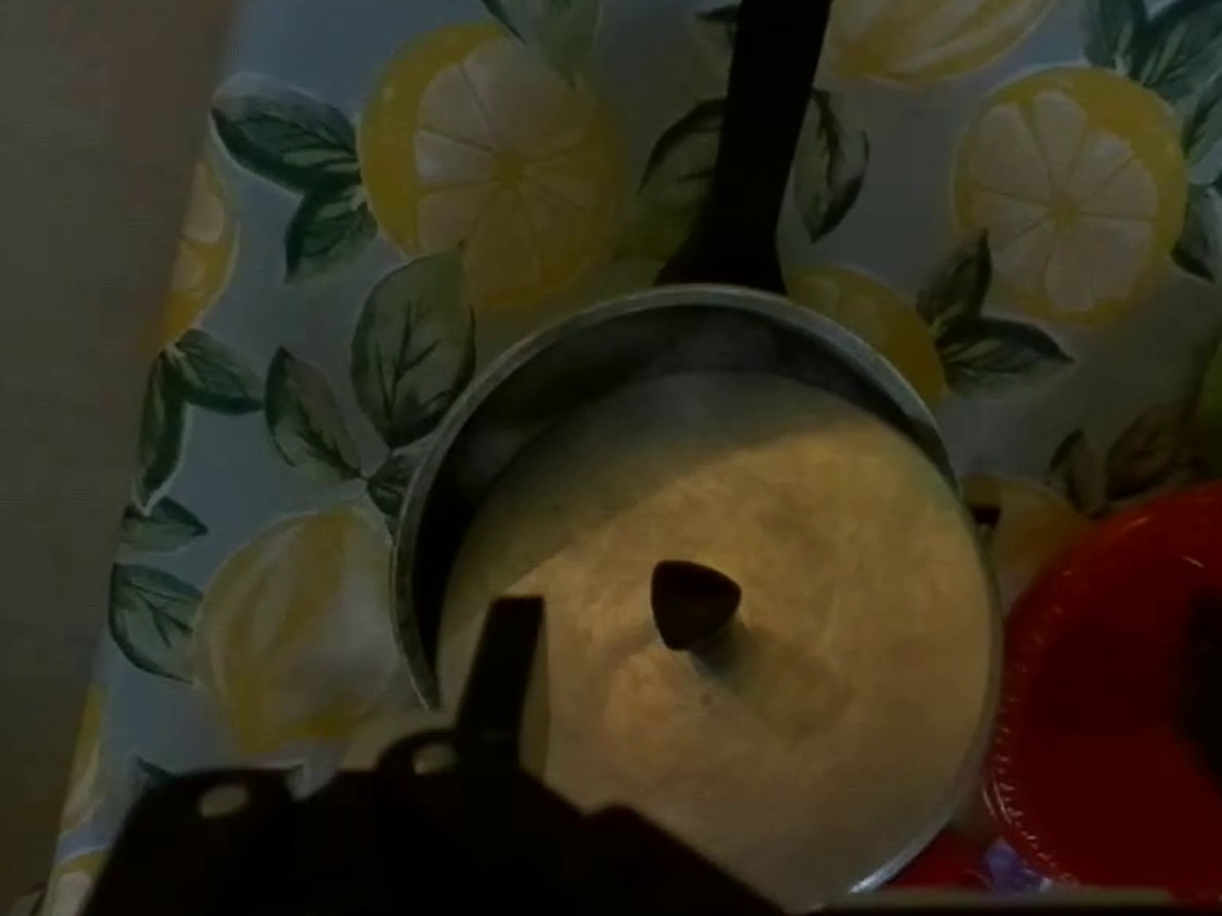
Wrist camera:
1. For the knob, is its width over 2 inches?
nope
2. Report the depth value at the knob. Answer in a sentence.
The estimated depth of the knob from the camera is 11.1 inches.
